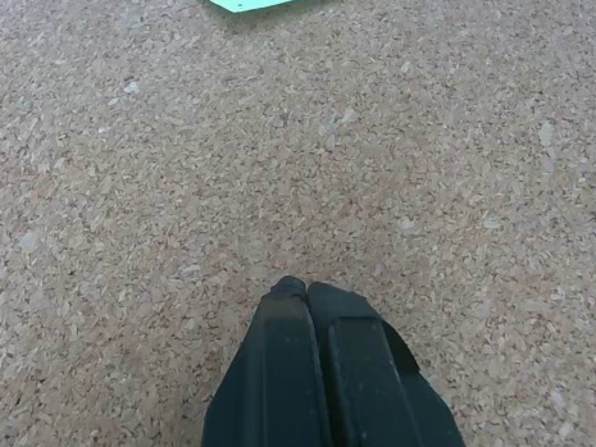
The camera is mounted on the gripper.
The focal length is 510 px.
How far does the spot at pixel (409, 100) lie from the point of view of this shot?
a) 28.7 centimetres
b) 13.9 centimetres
b) 13.9 centimetres

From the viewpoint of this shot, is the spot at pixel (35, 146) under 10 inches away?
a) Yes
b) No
a) Yes

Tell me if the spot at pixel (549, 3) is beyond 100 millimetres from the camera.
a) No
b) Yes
b) Yes

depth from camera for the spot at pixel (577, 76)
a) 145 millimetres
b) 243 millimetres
a) 145 millimetres

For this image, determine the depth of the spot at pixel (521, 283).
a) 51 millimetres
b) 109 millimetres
b) 109 millimetres

